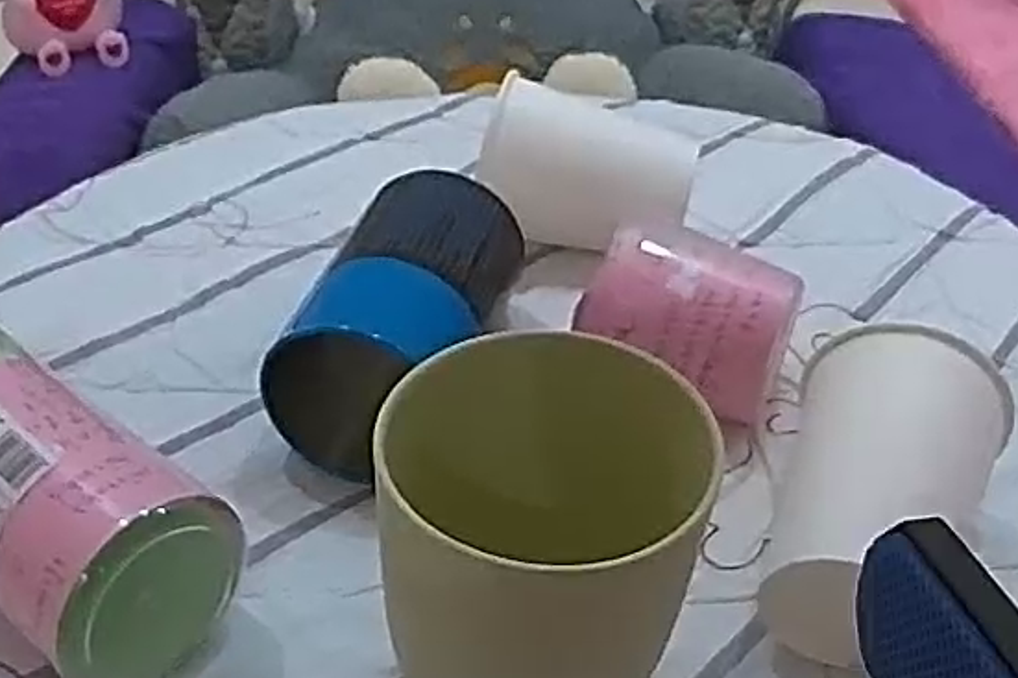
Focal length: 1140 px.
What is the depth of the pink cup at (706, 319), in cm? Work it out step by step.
Physical size ≈ 7.0 cm
Edge pixels: (606, 253), (779, 367)
Apparent size = √((779 − 606)² + (367 − 253)²) = 207 px
Depth = focal length × physical size ÷ apparent size = 1140 × 7.0 ÷ 207 = 38.6 cm
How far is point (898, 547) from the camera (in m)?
0.099
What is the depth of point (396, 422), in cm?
25.7
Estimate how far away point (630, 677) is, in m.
0.252
